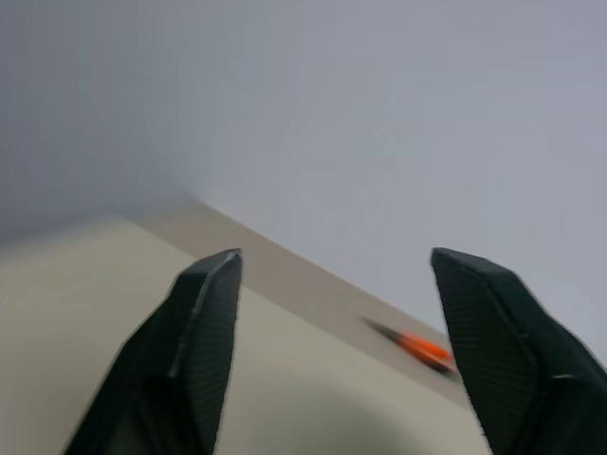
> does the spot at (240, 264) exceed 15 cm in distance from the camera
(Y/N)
N
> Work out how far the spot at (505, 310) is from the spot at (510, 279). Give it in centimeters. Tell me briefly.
About 1.0 cm.
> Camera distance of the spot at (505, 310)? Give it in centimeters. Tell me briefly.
Maybe 6.7 cm.
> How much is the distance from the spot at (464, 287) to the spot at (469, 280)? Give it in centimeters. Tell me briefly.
Best guess: 0.3 cm.
